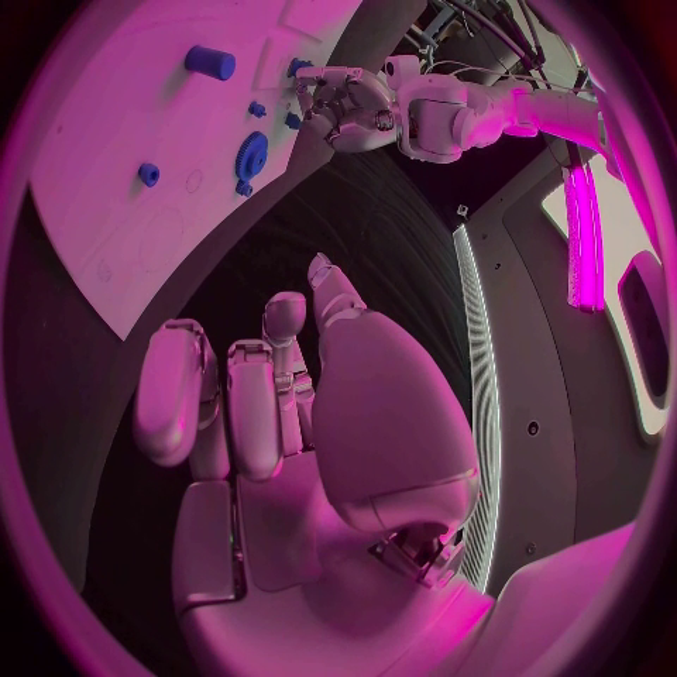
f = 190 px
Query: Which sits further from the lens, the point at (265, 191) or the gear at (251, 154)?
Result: the point at (265, 191)
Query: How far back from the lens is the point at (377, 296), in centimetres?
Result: 100.7 cm
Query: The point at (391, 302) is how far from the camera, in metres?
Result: 1.064 m
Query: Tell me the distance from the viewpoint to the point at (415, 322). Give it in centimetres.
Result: 113.7 cm
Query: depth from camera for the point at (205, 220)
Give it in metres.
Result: 0.203 m
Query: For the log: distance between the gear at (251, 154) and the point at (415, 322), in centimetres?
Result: 113.8 cm
